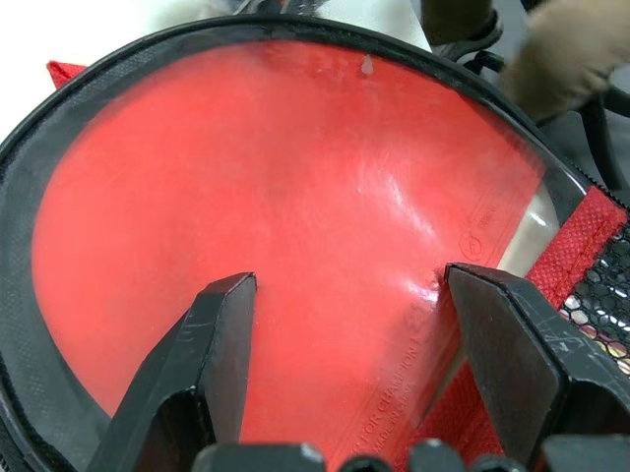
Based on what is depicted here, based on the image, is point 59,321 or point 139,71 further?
point 139,71

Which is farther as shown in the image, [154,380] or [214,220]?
[214,220]

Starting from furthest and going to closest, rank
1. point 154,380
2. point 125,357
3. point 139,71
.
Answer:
1. point 139,71
2. point 125,357
3. point 154,380

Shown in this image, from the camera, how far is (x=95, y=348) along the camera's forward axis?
10.0 cm

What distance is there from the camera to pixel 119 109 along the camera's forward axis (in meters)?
0.135

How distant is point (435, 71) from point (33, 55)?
169mm

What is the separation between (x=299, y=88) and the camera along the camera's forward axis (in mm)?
144

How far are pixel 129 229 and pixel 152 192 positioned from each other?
14 millimetres

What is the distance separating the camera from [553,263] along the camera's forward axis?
11.0 centimetres

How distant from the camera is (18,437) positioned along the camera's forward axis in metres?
0.088

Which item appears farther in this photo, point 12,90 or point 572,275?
point 12,90

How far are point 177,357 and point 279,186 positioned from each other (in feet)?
0.235

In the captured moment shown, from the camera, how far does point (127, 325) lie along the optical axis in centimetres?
10.3

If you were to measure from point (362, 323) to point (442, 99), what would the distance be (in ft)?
0.285

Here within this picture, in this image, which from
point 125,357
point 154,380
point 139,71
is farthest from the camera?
point 139,71

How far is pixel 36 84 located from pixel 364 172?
0.457 ft

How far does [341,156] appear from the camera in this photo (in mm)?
132

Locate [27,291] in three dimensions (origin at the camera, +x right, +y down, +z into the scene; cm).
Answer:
(-7.9, 1.4, 10.4)

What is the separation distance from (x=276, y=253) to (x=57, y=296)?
6.1 centimetres

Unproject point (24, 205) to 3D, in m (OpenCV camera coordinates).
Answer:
(-0.088, -0.010, 0.115)

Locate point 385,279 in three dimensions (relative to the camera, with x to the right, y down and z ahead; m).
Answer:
(0.020, 0.012, 0.112)

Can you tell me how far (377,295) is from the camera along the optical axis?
4.33 inches

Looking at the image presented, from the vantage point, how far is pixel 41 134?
0.126 metres
